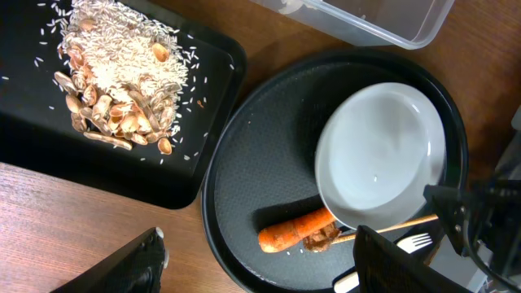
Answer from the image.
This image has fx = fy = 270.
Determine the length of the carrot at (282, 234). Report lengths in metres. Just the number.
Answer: 0.10
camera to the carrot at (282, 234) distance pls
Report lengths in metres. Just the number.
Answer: 0.33
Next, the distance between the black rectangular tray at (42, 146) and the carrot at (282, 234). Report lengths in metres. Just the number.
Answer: 0.29
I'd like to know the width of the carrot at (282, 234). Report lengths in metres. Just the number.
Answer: 0.03
